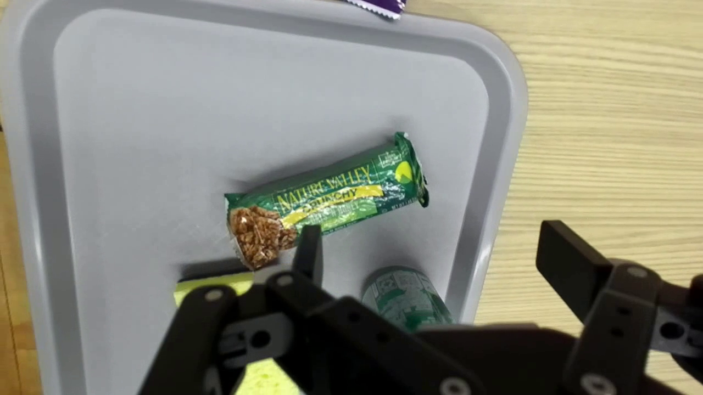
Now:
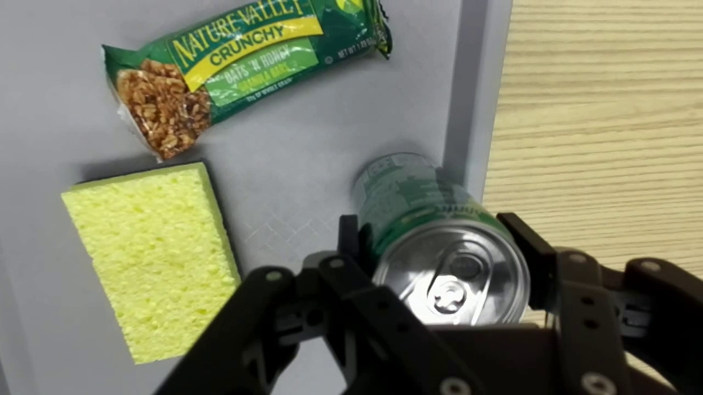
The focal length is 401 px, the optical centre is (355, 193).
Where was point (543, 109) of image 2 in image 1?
[525, 234]
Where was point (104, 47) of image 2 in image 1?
[226, 196]
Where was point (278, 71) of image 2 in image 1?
[348, 217]
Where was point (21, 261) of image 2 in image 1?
[120, 332]
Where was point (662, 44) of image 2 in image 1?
[609, 195]
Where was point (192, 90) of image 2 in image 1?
[285, 227]
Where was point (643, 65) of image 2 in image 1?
[596, 208]
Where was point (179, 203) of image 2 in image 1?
hidden
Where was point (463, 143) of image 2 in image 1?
[469, 260]
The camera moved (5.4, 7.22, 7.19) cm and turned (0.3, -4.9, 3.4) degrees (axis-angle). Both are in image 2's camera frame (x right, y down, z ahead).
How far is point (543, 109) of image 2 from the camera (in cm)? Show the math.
Match in image 1: (525, 234)
Lens distortion: small
Corrected for the turn = (525, 234) rotated by (-0.3, 4.9, -3.4) degrees = (569, 226)
Disparity in y = 226 - 109 = 117 px
Pixels from centre = 226 - 193 = 33 px
Depth = (focal length · move down - pixels from centre · move ahead) / disparity = (401 · 7.22 - 33 · 7.19) / 117 = (2895.22 - 237.27) / 117 = 2657.95 / 117 = 22.7 cm
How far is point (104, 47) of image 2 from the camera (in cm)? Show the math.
Match in image 1: (226, 196)
Lens distortion: small
Corrected for the turn = (226, 196) rotated by (-0.3, 4.9, -3.4) degrees = (263, 204)
Disparity in x = 263 - 104 = 159 px
Pixels from centre = 263 - 355 = -92 px
Depth = (focal length · move right - pixels from centre · move ahead) / disparity = (401 · 5.4 - (-92) · 7.19) / 159 = (2165.4 - (-661.48)) / 159 = 2826.88 / 159 = 17.8 cm
